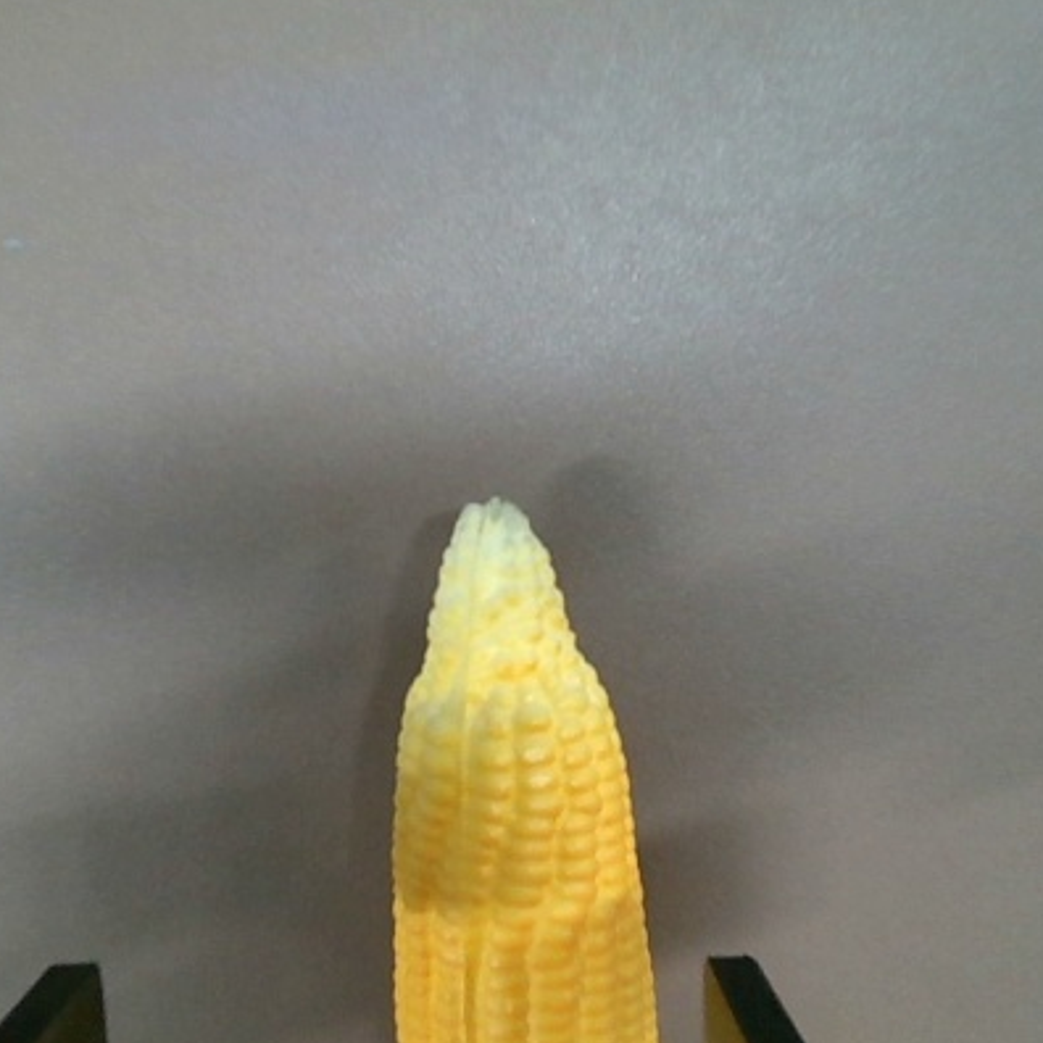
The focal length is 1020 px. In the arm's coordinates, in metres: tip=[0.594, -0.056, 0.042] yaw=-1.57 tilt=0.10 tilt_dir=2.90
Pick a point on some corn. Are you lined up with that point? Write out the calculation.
Corn: pixel (525, 994)
Where the gripper would land: (409, 967)
Gap right in the image ≈ 0.019 m
Gap up in the image ≈ -0.001 m
Image right, in the arm's axes = (cos(yaw), sin(yaw)) = (cos(-1.57), sin(-1.57)) = (0.001, -1.000)
Image up, in the arm's axes = (-sin(yaw), cos(yaw)) = (1.000, 0.001)
Move = gap right × image right + gap up × image up = 0.019 × (0.001, -1.000) + (-0.001) × (1.000, 0.001) = (-0.001, -0.019) m
Target = tip + move = (0.594, -0.056) + (-0.001, -0.019) = (0.593, -0.075) m
Length of the move = √((-0.001)² + (-0.019)²) = 0.019 m
Lined up (within 0.02 m)? 0.019 < 0.02, so yes
